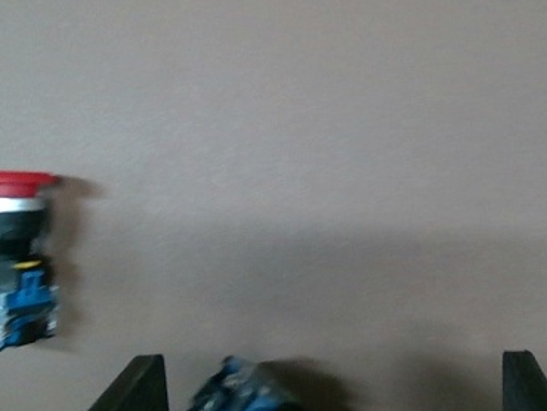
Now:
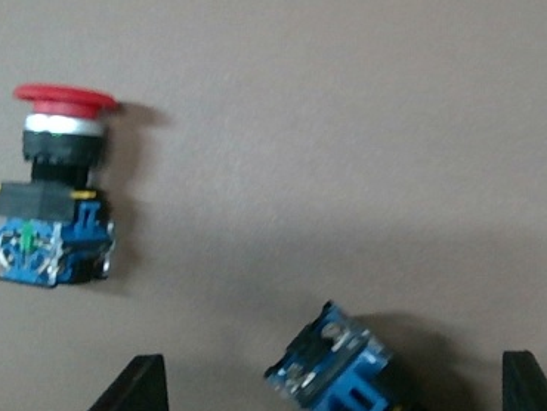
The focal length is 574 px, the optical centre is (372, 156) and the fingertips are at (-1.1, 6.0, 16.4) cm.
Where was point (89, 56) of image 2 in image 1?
[31, 136]
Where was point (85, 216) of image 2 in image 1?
[28, 284]
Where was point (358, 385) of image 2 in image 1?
out of view
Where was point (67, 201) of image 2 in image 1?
[11, 272]
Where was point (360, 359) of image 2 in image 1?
[254, 405]
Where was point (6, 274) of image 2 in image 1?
out of view
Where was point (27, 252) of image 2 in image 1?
out of view
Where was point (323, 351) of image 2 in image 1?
[224, 398]
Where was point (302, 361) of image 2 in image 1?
[208, 408]
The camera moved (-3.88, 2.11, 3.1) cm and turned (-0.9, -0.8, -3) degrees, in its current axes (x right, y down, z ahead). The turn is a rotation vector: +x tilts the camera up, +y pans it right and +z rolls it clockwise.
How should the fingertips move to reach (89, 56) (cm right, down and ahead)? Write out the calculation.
In image 1: (31, 136)
Lens distortion: small
Without the rotation = (31, 136) rotated by (0.9, 0.8, 3) degrees = (43, 110)
Parallax in y = 110 - 56 = 54 px
Pixels from centre = 110 - 156 = -46 px
Depth = (focal length · move down - pixels from centre · move ahead) / parallax = (574 · 2.11 - (-46) · 3.1) / 54 = (1211.14 - (-142.6)) / 54 = 1353.74 / 54 = 25.1 cm
Right of the camera ≈ -12.6 cm
Down from the camera ≈ -4.4 cm
From the fingertips = (right, down, depth) - fingertips = (-12.6, -4.4, 25.1) - (-1.1, 6.0, 16.4) = (-11.5, -10.4, 8.7) cm
Would closing now pinch that exact spot? no
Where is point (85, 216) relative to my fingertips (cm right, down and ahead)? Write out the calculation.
In image 1: (28, 284)
Lens distortion: small
Without the rotation = (28, 284) rotated by (0.9, 0.8, 3) degrees = (34, 256)
Parallax in x = 34 - 85 = -51 px
Pixels from centre = 34 - 372 = -338 px
Depth = (focal length · move right - pixels from centre · move ahead) / parallax = (574 · (-3.88) - (-338) · 3.1) / (-51) = (-2227.12 - (-1047.8)) / (-51) = -1179.32 / (-51) = 23.1 cm
Right of the camera ≈ -11.7 cm
Down from the camera ≈ 2.5 cm
From the fingertips = (right, down, depth) - fingertips = (-11.7, 2.5, 23.1) - (-1.1, 6.0, 16.4) = (-10.6, -3.5, 6.7) cm
Would closing now pinch that exact spot? no
